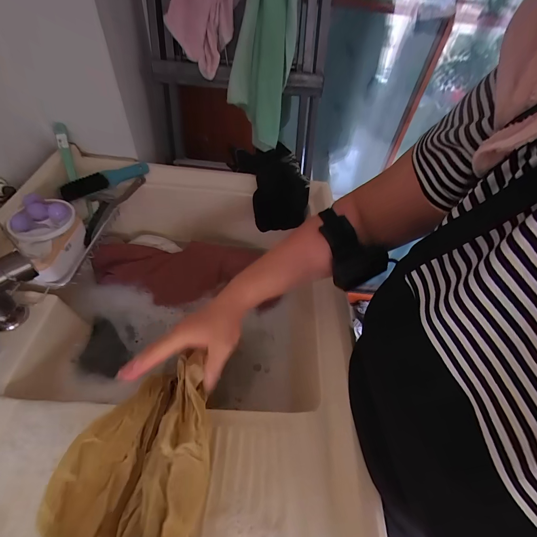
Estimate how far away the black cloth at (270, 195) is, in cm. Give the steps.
Edges: (257, 149), (292, 228)
Actual span ≈ 20.4 cm
Apparent span = √((292 − 257)² + (228 − 149)²) = 86 px
Focal length ≈ 300 px
Distance from the camera = focal length × actual span / apparent span = 300 × 20.4 / 86 = 71.2 cm
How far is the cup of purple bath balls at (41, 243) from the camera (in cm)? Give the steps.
Edges: (27, 195), (70, 273)
Actual span ≈ 14.4 cm
Apparent span = √((70 − 27)² + (273 − 195)²) = 89 px
Distance from the camera = focal length × actual span / apparent span = 300 × 14.4 / 89 = 48.5 cm
